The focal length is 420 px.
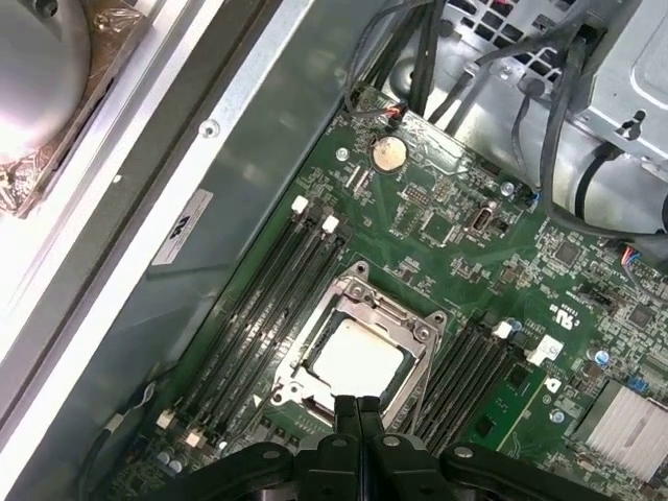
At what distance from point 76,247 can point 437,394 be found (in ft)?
0.69

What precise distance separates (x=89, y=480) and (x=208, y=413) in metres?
0.07

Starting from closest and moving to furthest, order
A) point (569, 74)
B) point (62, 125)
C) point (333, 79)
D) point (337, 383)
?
point (569, 74) < point (333, 79) < point (337, 383) < point (62, 125)

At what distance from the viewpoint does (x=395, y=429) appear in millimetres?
249

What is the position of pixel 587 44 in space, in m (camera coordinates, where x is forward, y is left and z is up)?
(0.187, -0.117, 0.096)

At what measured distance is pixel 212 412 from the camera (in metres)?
0.25

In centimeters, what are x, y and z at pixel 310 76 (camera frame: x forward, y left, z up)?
(17.0, 0.9, 7.4)

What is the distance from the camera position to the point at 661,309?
9.71 inches

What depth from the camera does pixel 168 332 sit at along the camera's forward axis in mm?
211

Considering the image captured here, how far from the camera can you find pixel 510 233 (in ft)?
0.81

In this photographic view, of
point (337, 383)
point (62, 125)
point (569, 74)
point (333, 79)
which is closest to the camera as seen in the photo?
point (569, 74)

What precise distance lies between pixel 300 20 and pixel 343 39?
0.09 metres

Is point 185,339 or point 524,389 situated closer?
point 524,389

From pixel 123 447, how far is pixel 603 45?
0.33 m

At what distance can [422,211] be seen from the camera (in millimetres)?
249

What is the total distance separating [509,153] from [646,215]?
9.5 cm

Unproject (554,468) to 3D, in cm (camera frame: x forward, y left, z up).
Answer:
(25.0, -13.6, -13.0)

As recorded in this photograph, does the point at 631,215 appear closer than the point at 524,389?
No

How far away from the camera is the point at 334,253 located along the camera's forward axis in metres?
0.25

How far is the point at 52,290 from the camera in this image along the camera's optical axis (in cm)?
10.2

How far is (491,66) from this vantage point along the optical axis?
0.26 meters

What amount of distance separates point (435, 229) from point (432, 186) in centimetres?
2.6

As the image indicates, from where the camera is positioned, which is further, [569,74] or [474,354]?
[474,354]
